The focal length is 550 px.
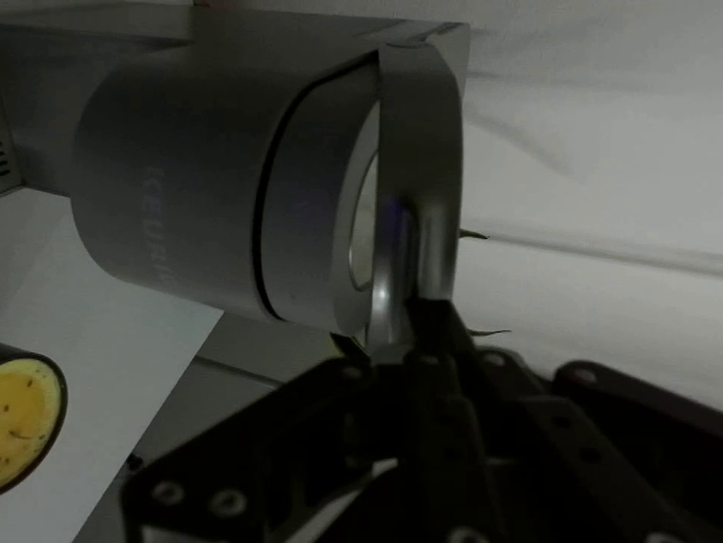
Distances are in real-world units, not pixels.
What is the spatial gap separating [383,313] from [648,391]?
88 millimetres

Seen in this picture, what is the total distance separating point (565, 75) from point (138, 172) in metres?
0.568

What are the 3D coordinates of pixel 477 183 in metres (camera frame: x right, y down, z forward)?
(0.162, -0.123, 0.787)

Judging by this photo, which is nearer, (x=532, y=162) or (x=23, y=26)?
(x=23, y=26)

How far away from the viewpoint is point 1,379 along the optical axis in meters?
0.337

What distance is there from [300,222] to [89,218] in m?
0.098

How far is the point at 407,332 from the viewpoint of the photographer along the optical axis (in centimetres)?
15.4

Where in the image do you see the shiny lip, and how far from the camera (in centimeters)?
(388, 302), 18.8 centimeters

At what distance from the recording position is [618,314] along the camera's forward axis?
0.869m

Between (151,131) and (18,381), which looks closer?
(151,131)

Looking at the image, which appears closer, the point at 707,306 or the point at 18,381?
the point at 18,381

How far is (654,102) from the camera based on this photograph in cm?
63.4

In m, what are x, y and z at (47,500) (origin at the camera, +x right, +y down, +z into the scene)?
(-0.315, 0.229, 0.539)

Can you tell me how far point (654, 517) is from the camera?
0.245 ft

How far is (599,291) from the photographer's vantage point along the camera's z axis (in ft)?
2.777

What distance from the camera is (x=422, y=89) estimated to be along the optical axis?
20.0 cm

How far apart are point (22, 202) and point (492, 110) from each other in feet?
1.754

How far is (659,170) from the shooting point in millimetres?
687
